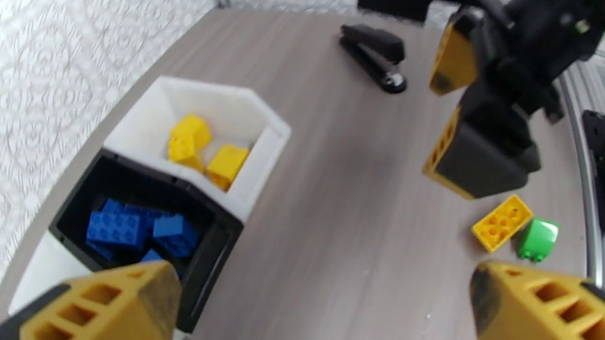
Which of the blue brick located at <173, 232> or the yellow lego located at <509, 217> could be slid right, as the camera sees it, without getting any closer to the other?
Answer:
The yellow lego
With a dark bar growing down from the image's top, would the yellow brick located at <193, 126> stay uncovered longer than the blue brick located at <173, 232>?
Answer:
No
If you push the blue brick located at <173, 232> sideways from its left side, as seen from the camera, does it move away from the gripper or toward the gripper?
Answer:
Toward the gripper
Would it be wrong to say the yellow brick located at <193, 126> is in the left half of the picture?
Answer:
No
